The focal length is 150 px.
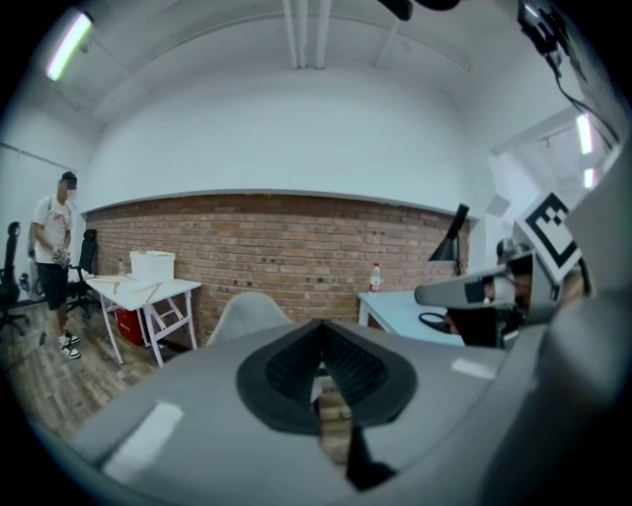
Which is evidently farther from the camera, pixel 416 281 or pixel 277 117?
pixel 416 281

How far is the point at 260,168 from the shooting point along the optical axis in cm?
86.4

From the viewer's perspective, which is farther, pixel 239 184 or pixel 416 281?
pixel 416 281

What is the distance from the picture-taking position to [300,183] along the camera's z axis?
883 millimetres

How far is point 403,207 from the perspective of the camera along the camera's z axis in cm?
107.2

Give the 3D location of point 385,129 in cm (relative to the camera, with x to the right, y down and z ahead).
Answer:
(52.3, -90.7, 89.8)

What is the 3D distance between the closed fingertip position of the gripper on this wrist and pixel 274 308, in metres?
0.819

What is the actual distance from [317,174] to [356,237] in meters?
0.512

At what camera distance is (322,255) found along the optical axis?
40.79 inches

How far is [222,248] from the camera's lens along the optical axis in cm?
99.3

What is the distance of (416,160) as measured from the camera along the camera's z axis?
0.919 metres

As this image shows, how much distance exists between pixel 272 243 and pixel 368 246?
0.696 metres

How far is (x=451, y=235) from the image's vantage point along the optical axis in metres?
0.486

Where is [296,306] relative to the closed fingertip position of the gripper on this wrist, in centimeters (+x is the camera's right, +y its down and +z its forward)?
(-15.4, 36.7, 91.4)

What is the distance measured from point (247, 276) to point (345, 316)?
77.7 centimetres

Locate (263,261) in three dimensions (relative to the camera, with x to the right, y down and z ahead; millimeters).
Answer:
(-380, 91, 1011)

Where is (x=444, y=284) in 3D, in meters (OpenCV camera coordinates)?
(0.128, 0.036, 0.120)

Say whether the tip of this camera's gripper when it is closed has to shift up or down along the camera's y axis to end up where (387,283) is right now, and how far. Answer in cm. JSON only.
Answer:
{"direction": "down", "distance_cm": 21.3}

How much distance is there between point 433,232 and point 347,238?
79.1 centimetres

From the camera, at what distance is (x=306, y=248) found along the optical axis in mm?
1030

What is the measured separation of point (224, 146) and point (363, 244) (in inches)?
48.90

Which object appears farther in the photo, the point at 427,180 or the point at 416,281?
the point at 416,281

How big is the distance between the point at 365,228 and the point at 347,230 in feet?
0.472

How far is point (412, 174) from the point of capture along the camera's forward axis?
3.027 ft

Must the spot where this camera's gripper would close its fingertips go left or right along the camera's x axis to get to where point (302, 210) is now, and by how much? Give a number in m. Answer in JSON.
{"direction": "left", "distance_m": 0.109}
